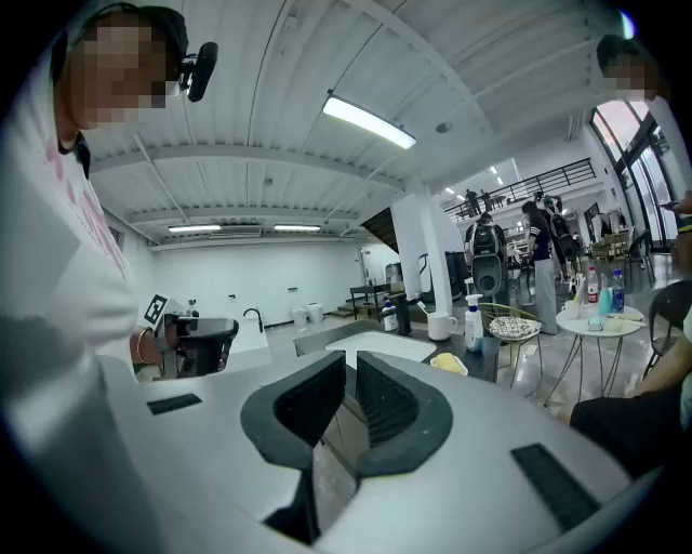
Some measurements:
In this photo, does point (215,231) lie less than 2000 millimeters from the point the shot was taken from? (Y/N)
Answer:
N
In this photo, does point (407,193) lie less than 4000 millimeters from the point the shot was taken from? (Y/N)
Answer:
Y
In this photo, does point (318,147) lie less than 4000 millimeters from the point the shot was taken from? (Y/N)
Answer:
Y
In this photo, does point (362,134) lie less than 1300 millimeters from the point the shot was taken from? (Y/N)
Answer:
N
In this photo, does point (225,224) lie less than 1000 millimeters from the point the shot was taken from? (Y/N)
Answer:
N
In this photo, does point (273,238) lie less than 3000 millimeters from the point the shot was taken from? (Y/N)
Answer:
N
